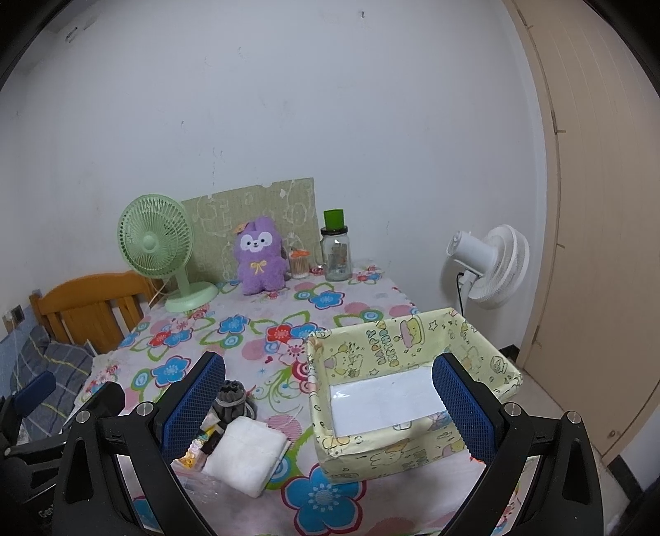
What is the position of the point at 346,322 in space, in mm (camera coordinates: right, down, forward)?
(37, 78, 492)

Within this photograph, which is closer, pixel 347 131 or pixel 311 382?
pixel 311 382

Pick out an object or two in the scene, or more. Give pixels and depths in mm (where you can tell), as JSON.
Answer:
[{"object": "yellow cartoon-print box", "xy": [396, 355], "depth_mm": 315}, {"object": "grey rolled sock", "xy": [230, 397], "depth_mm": 267}, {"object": "folded white cloth", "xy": [248, 454], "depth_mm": 217}, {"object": "white floor fan", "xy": [489, 266], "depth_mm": 680}, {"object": "door", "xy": [598, 248]}]

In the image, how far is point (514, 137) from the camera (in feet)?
2.329

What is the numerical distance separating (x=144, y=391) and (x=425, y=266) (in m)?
0.899

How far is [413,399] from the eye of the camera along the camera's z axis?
285mm

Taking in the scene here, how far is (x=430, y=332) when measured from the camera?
311 mm

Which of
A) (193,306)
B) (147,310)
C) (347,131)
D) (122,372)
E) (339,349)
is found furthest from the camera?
(147,310)

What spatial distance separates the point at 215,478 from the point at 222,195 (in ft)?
2.354

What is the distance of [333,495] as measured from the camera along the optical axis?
187mm

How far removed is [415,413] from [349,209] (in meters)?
0.632

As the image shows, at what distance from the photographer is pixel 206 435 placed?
0.233 metres

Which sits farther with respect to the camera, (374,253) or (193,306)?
(374,253)

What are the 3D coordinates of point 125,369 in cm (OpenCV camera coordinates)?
(-41.8, 17.8, 37.9)

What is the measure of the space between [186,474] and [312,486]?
151 millimetres

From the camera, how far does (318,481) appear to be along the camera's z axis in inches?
8.08

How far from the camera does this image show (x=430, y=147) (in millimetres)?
715

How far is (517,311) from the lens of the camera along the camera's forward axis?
103.1 cm
